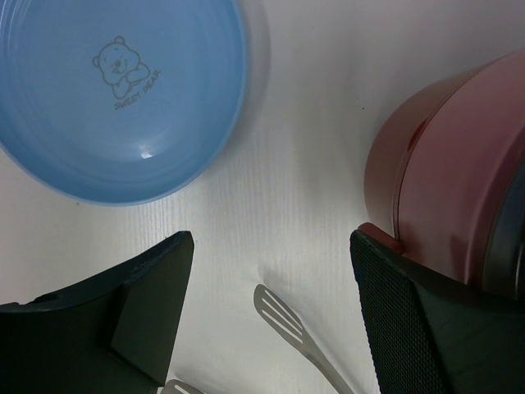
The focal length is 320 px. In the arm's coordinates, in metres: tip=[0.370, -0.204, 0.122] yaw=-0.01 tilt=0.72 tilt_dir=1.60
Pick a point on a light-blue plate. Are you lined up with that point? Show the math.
Light-blue plate: pixel (123, 90)
Going straight down, the gripper lands at: (274, 201)
Offset right in the picture ≈ -0.114 m
Offset up in the picture ≈ 0.085 m
Picture right, in the arm's axes = (cos(yaw), sin(yaw)) = (cos(-0.01), sin(-0.01)) = (1.000, -0.010)
Picture up, in the arm's axes = (-sin(yaw), cos(yaw)) = (0.010, 1.000)
Move = offset right × picture right + offset up × picture up = -0.114 × (1.000, -0.010) + 0.085 × (0.010, 1.000) = (-0.113, 0.086) m
Goal = tip + move = (0.370, -0.204) + (-0.113, 0.086) = (0.257, -0.118) m
Distance to move = √((-0.113)² + 0.086²) = 0.142 m
Lined up (within 0.02 m)? 0.142 ≥ 0.02, so no
